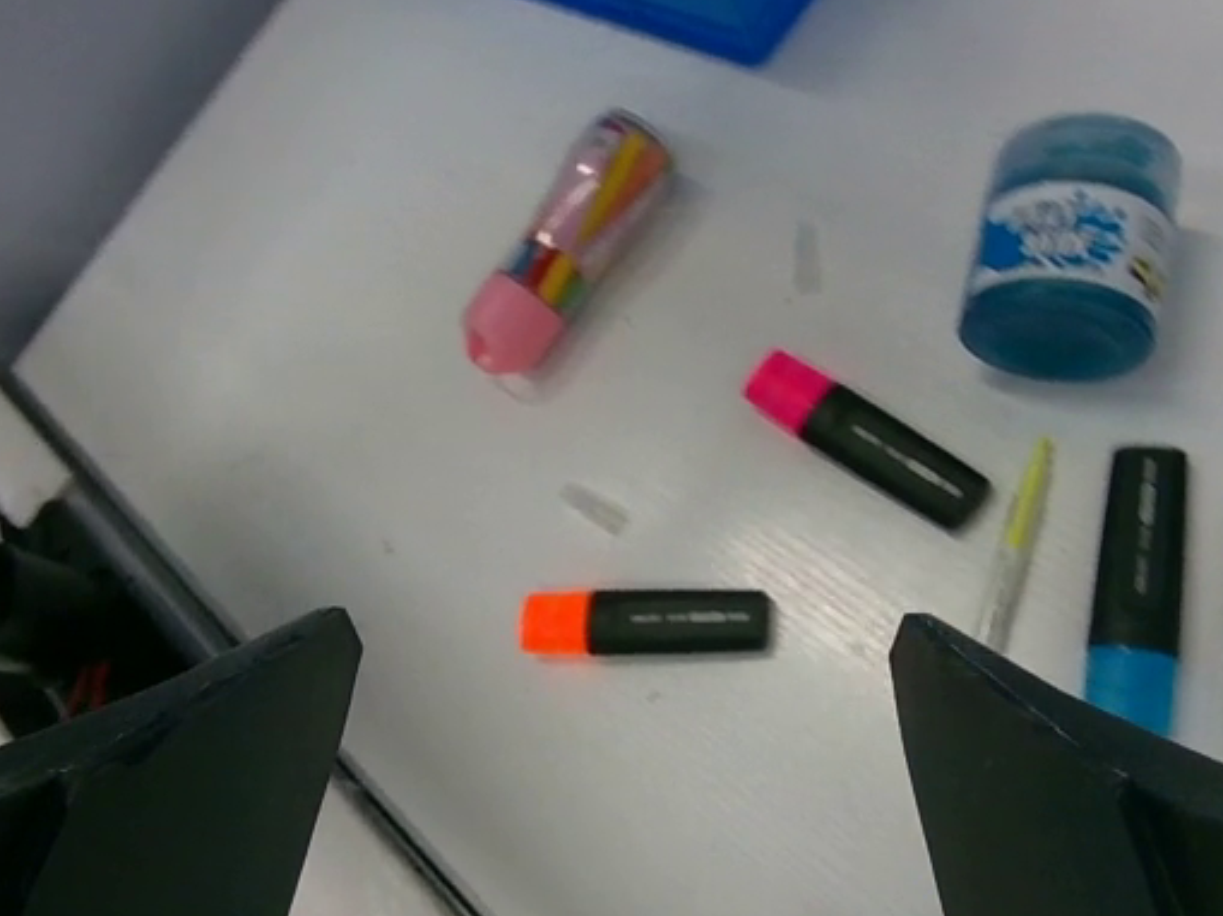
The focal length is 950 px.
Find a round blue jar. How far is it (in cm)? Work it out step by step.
Location: (1070, 272)
Opposite edges: (1049, 378), (1101, 116)
Apparent size = √((1101 - 1049)² + (378 - 116)²) = 267 px
Physical size ≈ 8.8 cm
Depth = focal length × physical size / apparent size = 950 × 8.8 / 267 = 31.3 cm
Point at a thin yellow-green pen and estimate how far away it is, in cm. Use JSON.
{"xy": [1005, 585], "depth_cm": 33.0}
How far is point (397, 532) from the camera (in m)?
0.46
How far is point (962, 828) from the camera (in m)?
0.12
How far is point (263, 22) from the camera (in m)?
0.71
